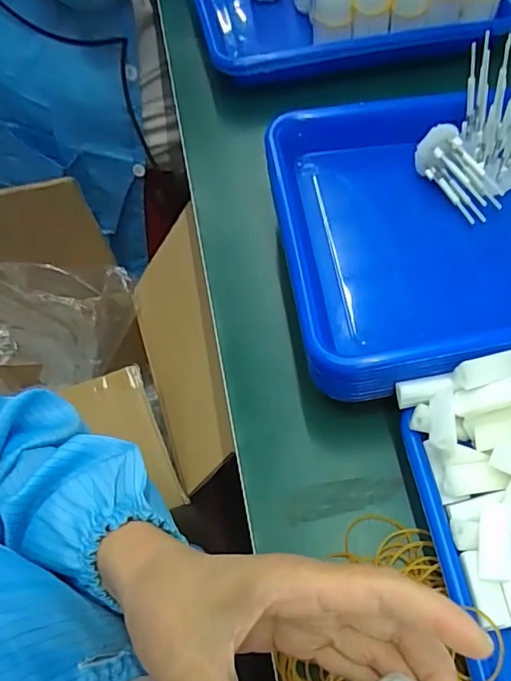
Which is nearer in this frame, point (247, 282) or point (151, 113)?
point (247, 282)

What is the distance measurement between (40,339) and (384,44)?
532 millimetres

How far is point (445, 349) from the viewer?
1.026ft

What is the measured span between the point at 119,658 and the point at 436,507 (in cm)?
20.1

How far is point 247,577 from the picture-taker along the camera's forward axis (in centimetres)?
18.1

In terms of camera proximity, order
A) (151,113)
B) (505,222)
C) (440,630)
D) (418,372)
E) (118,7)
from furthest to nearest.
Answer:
1. (151,113)
2. (118,7)
3. (505,222)
4. (418,372)
5. (440,630)

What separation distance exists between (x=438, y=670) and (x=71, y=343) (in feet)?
2.192

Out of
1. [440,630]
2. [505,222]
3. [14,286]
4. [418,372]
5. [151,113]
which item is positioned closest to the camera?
[440,630]

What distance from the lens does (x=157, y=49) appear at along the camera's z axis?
0.997m

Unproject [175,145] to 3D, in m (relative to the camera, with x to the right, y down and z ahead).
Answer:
(-0.117, -0.302, 1.031)

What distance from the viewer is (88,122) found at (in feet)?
3.356

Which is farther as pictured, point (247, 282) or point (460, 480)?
point (247, 282)

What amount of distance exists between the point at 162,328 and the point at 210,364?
90 millimetres

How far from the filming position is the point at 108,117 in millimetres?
1018

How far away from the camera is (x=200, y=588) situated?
0.185 m

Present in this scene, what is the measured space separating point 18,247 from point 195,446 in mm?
365

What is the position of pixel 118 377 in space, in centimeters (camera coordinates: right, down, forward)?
(-14.6, 5.7, 61.0)

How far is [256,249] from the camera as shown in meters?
0.491

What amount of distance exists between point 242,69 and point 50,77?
0.512m

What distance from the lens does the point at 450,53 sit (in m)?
0.600

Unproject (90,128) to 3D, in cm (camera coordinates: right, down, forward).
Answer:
(-25.1, -31.6, 102.5)

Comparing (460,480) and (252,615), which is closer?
(252,615)

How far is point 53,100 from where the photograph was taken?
3.313ft
